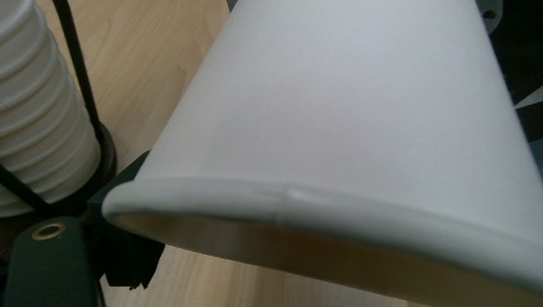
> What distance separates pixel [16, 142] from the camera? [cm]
13.5 cm
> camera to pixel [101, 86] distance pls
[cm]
26.2 cm
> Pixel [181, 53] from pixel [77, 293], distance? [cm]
30.7 cm
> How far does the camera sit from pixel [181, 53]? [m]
0.316 m
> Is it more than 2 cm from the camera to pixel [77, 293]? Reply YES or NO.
YES
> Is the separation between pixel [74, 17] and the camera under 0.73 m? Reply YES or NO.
YES
